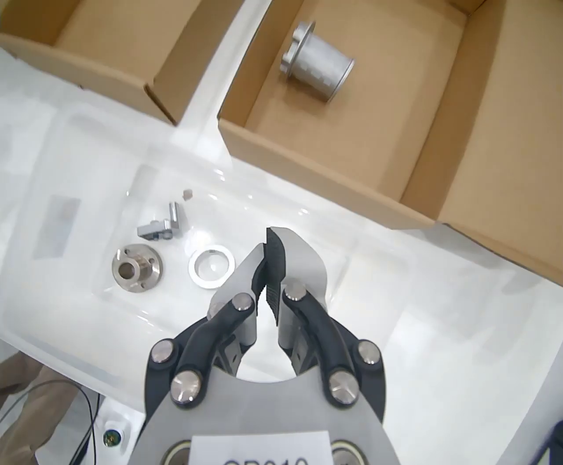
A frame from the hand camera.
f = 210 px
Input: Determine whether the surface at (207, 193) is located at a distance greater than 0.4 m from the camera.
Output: No.
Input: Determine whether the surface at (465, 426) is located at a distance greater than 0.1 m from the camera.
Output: Yes.
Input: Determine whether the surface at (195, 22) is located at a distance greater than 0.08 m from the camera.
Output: Yes.
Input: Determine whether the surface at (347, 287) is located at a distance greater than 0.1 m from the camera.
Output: Yes.
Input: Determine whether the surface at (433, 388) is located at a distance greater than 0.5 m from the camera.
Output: No.
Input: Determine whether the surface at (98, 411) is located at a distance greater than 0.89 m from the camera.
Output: No.
